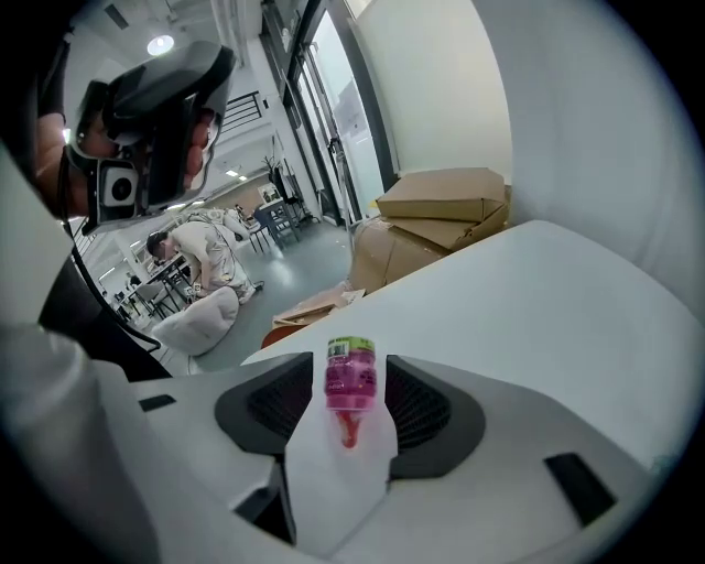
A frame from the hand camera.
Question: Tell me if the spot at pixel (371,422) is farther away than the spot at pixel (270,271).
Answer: No.

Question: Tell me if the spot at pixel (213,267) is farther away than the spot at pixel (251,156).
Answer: No.

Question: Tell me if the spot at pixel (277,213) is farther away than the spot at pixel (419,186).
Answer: Yes.

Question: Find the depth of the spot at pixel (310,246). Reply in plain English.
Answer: The depth is 2.64 meters.

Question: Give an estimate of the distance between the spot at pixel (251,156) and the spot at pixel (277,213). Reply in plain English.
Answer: Approximately 2.86 meters.

